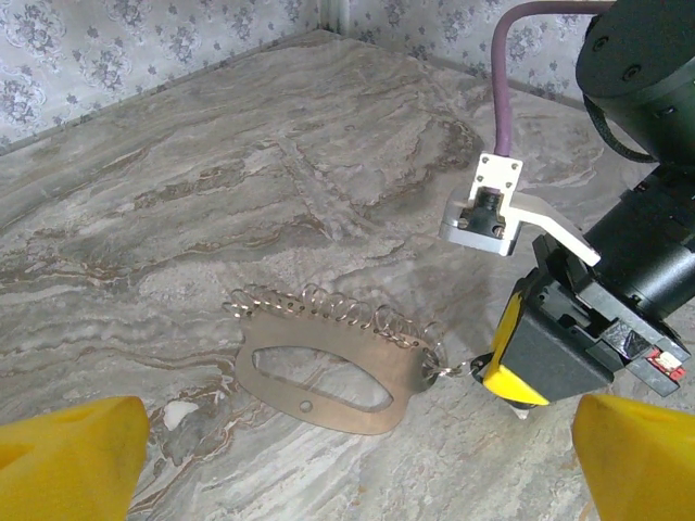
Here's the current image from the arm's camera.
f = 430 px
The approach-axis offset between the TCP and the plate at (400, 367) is 17 cm.
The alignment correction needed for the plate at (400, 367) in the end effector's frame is 3 cm to the right and 12 cm down.
